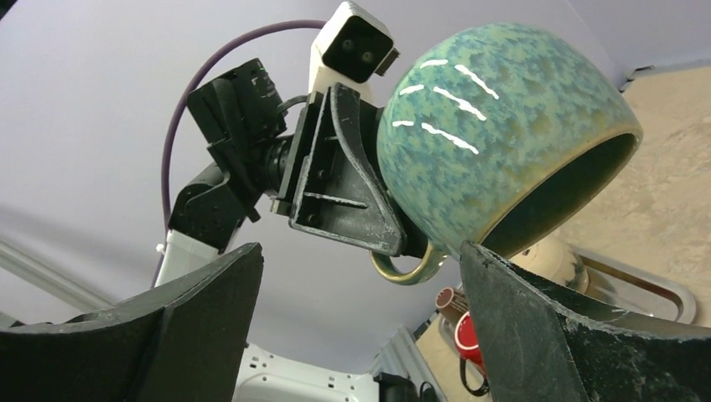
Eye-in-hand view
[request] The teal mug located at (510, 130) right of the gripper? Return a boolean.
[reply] True
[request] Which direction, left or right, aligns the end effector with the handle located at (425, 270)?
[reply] Right.
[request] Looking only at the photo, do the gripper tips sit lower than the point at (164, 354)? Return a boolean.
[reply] False.
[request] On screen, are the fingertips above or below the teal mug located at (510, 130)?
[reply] Below.
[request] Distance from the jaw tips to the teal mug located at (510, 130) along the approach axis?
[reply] 36 mm.
